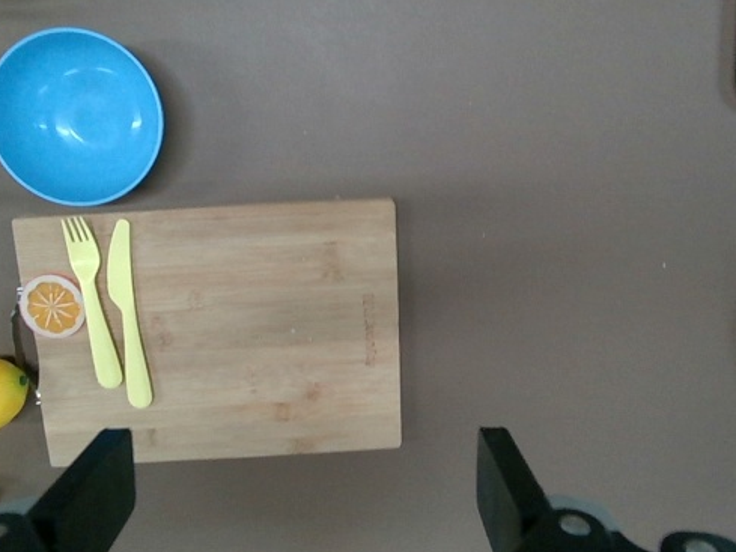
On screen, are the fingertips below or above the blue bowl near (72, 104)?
below
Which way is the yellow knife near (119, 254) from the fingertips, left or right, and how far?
18.3 centimetres left
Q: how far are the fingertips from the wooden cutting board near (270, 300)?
35.8 centimetres
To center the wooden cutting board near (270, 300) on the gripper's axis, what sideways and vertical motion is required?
5.5 centimetres left, 4.0 centimetres down
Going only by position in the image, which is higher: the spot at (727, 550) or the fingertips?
the fingertips
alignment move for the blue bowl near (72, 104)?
21.1 centimetres left, 12.9 centimetres up
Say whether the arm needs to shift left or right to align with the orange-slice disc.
left
